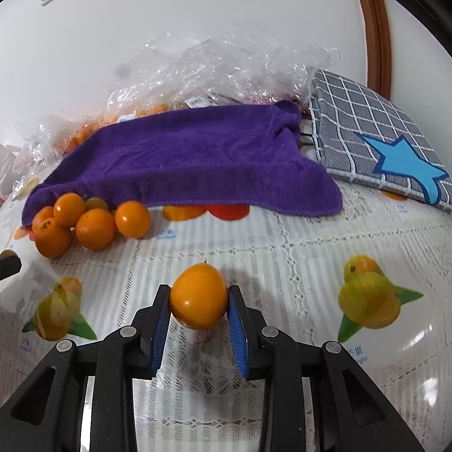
Operator: What does the orange fruit measure across?
Robot: 0.029 meters
Operator: What's the camera's distance to the orange fruit?
Robot: 0.100 meters
